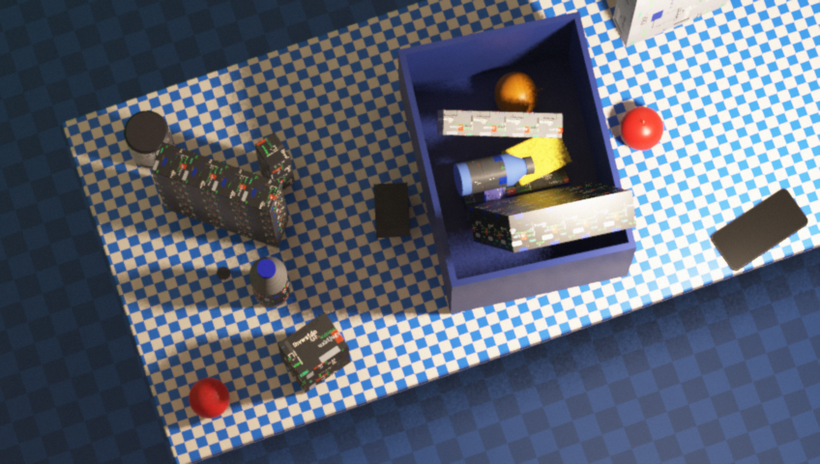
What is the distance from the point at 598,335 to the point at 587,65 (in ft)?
3.853

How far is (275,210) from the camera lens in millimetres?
4585

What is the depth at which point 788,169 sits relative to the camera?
4813mm

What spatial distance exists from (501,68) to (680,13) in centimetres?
31.3

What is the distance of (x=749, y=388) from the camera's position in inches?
223.35

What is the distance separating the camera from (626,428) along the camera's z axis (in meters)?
5.656

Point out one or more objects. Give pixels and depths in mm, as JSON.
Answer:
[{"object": "box", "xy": [392, 210], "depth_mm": 4732}]

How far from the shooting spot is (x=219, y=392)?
15.332ft

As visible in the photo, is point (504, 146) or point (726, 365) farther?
point (726, 365)

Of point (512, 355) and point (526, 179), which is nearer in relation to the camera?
point (526, 179)

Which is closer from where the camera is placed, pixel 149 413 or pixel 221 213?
pixel 221 213

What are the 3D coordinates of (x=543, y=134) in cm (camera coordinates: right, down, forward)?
(21.7, -15.8, 466.7)

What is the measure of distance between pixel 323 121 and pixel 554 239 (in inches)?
21.36

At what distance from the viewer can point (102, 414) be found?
5.667m

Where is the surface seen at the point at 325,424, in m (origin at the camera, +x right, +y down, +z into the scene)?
(-0.166, 0.379, 5.660)

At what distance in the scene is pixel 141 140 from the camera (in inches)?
185.65

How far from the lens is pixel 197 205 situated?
184.15 inches

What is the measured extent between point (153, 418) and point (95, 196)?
0.957 meters
